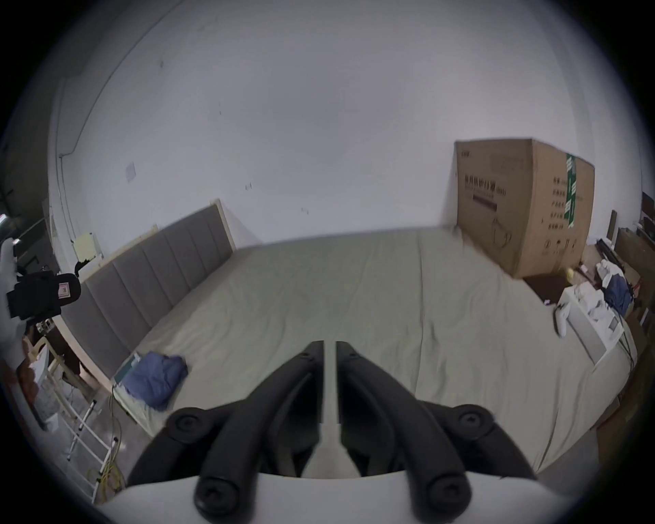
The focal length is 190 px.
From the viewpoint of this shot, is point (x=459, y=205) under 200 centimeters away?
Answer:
Yes.
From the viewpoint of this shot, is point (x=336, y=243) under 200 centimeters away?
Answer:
Yes.
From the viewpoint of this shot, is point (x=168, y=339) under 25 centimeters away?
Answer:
No.
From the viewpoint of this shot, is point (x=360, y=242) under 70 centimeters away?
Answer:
No.
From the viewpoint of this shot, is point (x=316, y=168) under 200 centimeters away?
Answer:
Yes.
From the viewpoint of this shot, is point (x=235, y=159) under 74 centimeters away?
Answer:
No.
